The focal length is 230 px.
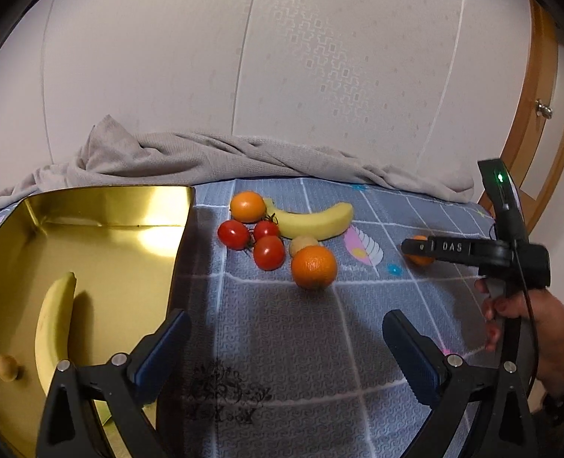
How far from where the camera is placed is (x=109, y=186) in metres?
0.188

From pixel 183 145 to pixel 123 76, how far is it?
178 millimetres

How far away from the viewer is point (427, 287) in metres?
0.223

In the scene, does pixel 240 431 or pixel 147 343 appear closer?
pixel 147 343

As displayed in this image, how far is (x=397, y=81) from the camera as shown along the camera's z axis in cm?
31.5

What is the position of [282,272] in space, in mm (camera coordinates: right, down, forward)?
(0, 41, 210)

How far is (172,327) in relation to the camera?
0.276 ft

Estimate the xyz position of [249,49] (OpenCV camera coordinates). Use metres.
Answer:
(-0.050, -0.271, 0.264)

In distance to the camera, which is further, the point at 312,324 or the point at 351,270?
the point at 351,270

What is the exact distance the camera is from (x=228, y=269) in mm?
201

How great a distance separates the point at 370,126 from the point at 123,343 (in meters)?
0.464

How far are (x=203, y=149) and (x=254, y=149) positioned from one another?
0.246ft

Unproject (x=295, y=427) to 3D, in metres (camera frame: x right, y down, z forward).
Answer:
(0.008, 0.126, 0.105)

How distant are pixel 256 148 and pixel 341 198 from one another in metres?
0.150

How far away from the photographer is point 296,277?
18.9cm

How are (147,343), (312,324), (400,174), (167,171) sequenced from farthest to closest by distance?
(400,174) → (167,171) → (312,324) → (147,343)

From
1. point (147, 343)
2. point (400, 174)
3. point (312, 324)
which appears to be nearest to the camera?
point (147, 343)

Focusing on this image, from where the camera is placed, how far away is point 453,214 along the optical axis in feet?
1.297

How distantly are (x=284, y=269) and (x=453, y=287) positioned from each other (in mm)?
221

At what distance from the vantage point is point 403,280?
0.226 m

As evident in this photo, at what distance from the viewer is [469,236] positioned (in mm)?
343

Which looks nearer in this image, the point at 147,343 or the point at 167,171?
the point at 147,343

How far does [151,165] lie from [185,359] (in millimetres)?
246
